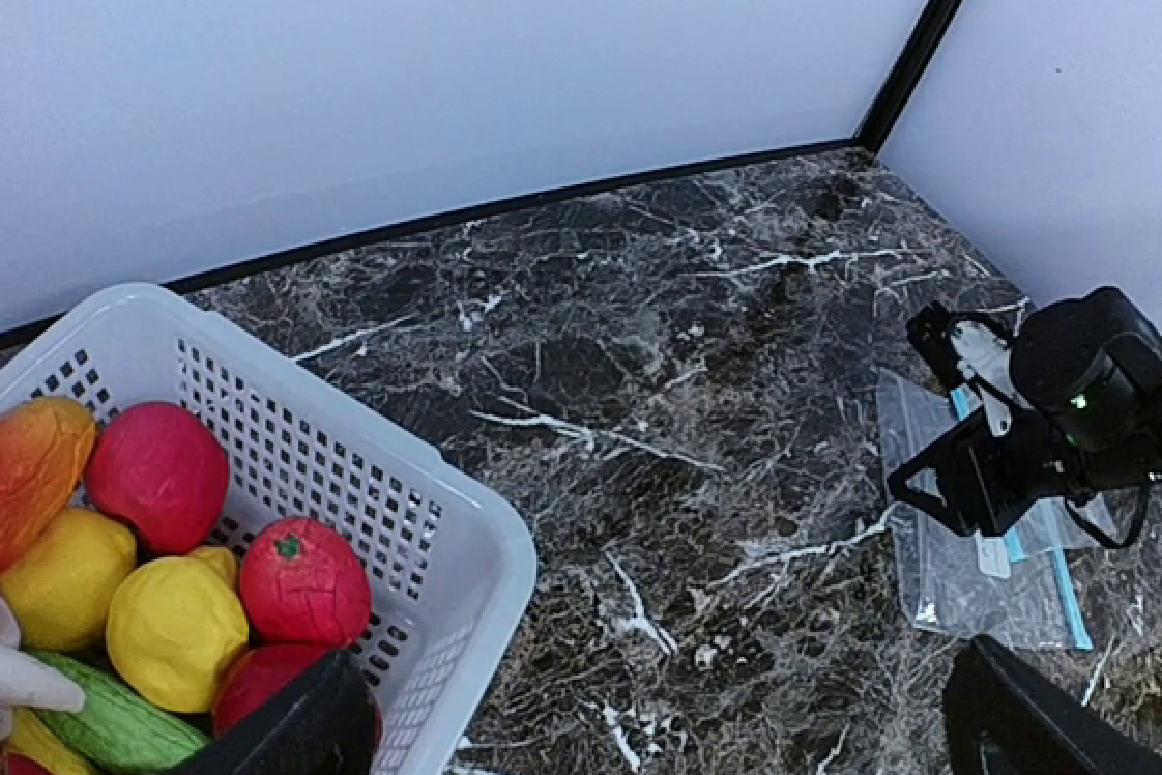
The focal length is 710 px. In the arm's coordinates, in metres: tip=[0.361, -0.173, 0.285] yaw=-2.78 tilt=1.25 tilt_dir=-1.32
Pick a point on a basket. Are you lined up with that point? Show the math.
Basket: at (394, 479)
Where the gripper would land if lowered straight down: below the picture
Gap right in the picture ≈ -0.065 m
Gap up in the picture ≈ 0.136 m
Picture right, in the arm's axes = (cos(yaw), sin(yaw)) = (cos(-2.78), sin(-2.78)) = (-0.935, -0.354)
Picture up, in the arm's axes = (-sin(yaw), cos(yaw)) = (0.354, -0.935)
Move = gap right * picture right + gap up * picture up = -0.065 * (-0.935, -0.354) + 0.136 * (0.354, -0.935) = (0.109, -0.104) m
New position = tip + move = (0.361, -0.173) + (0.109, -0.104) = (0.470, -0.277) m
Distance to move = sqrt(0.109^2 + (-0.104)^2) = 0.151 m
Lined up (within 0.02 m)? 0.151 >= 0.02, so no
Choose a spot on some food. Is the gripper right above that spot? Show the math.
Food: at (166, 539)
Where the gripper would land if lowered straight down: below the picture
Gap right in the picture ≈ -0.172 m
Gap up in the picture ≈ 0.094 m
Picture right, in the arm's axes = (cos(yaw), sin(yaw)) = (cos(-2.78), sin(-2.78)) = (-0.935, -0.354)
Picture up, in the arm's axes = (-sin(yaw), cos(yaw)) = (0.354, -0.935)
Move = gap right * picture right + gap up * picture up = -0.172 * (-0.935, -0.354) + 0.094 * (0.354, -0.935) = (0.194, -0.027) m
New position = tip + move = (0.361, -0.173) + (0.194, -0.027) = (0.555, -0.200) m
Distance to move = sqrt(0.194^2 + (-0.027)^2) = 0.196 m
Lined up (within 0.02 m)? 0.196 >= 0.02, so no
